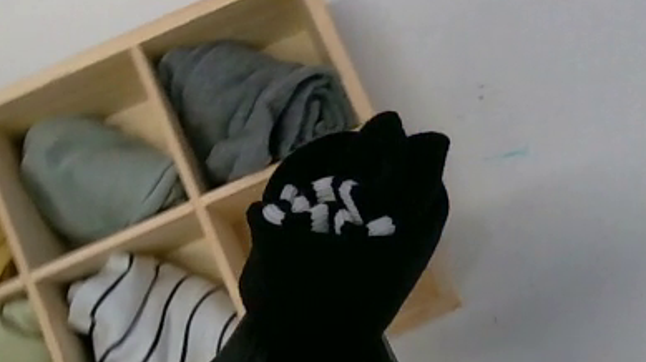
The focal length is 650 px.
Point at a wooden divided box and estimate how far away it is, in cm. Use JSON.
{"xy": [241, 12], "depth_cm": 27.6}
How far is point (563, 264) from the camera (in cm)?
30.6
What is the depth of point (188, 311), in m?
0.268
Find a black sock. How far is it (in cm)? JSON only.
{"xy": [341, 278], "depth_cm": 10.2}
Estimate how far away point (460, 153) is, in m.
0.314
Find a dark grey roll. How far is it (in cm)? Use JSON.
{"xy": [258, 102], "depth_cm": 27.8}
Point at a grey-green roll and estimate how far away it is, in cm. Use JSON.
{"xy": [92, 175], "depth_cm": 28.3}
